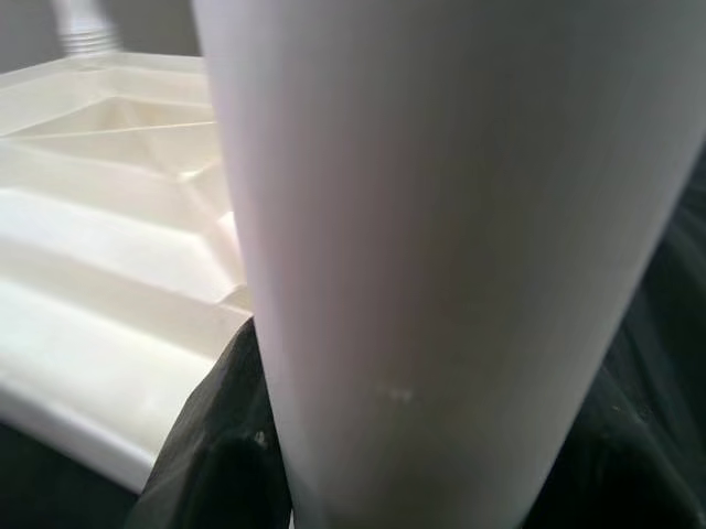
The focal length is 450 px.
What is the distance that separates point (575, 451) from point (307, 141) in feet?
0.17

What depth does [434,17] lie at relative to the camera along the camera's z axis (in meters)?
0.04

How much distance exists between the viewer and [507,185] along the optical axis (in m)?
0.04

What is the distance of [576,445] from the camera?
2.24 inches

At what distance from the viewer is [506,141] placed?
0.04 metres

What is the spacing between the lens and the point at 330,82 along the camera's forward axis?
0.04m

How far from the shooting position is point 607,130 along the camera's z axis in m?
0.04

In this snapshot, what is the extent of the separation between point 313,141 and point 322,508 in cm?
4.9

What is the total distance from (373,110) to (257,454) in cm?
4.5

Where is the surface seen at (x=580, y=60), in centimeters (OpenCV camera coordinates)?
(1.9, -1.7, 3.7)

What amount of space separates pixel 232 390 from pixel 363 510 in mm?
24

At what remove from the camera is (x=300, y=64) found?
42 millimetres

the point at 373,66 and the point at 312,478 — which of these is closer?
the point at 373,66

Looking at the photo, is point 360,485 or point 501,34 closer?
point 501,34

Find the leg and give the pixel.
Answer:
(442, 254)

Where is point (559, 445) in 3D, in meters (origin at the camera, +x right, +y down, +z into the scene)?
(0.027, 0.024, 0.058)

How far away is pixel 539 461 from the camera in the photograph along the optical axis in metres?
0.06
